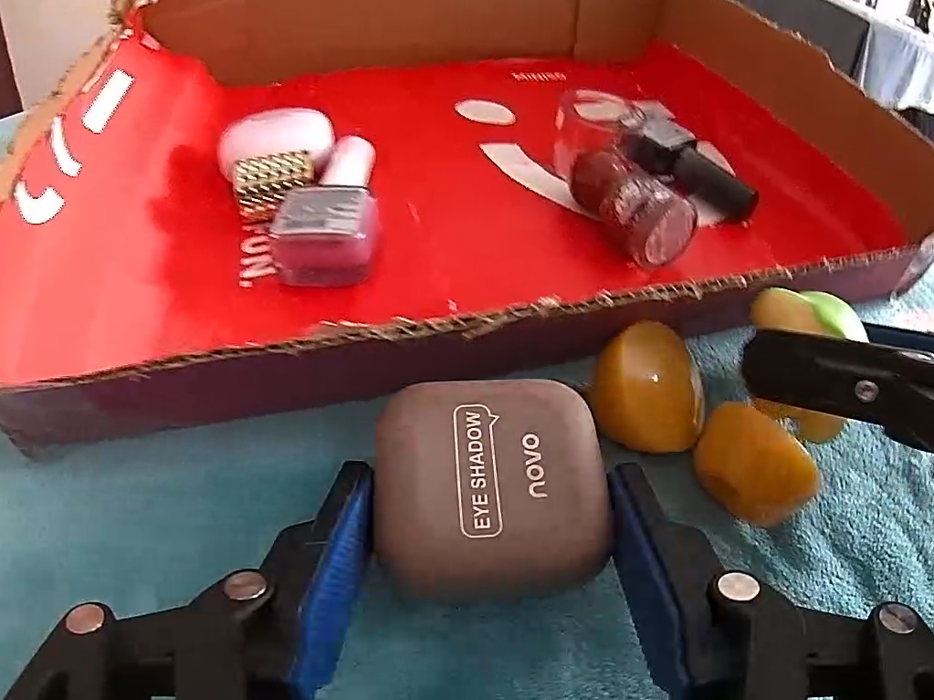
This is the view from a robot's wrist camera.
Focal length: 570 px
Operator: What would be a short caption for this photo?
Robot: Robot gripper handling a cosmetics case
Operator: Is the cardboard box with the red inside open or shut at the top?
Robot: Open
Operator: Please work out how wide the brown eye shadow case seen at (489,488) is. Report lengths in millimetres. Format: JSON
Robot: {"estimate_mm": 46}
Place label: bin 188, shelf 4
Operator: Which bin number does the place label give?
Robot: Bin 188
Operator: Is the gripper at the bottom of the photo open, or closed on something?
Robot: It is closed on a rounded case.
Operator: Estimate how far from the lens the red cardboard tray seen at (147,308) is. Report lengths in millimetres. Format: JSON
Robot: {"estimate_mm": 162}
